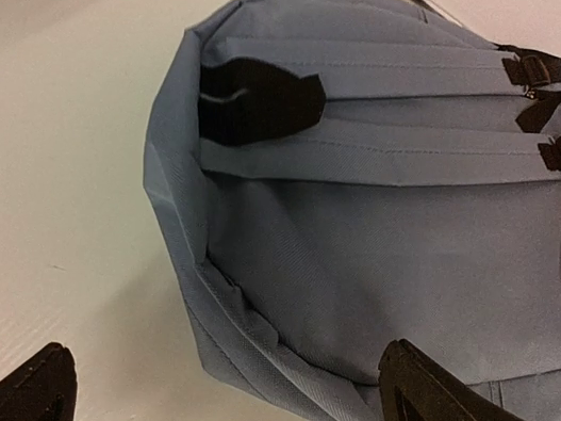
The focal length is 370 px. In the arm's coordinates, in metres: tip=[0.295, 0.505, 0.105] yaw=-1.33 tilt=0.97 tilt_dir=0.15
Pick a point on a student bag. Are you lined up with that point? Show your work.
Student bag: at (377, 265)
Where the gripper would land if lowered straight down: (212, 364)
Gap right in the image ≈ 0.089 m
Gap up in the image ≈ 0.049 m
Image right, in the arm's axes = (cos(yaw), sin(yaw)) = (cos(-1.33), sin(-1.33)) = (0.238, -0.971)
Image up, in the arm's axes = (-sin(yaw), cos(yaw)) = (0.971, 0.238)
Move = gap right × image right + gap up × image up = 0.089 × (0.238, -0.971) + 0.049 × (0.971, 0.238) = (0.069, -0.075) m
Goal = tip + move = (0.295, 0.505) + (0.069, -0.075) = (0.364, 0.430) m
Length of the move = √(0.069² + (-0.075)²) = 0.102 m
Lined up (within 0.02 m)? 0.102 ≥ 0.02, so no
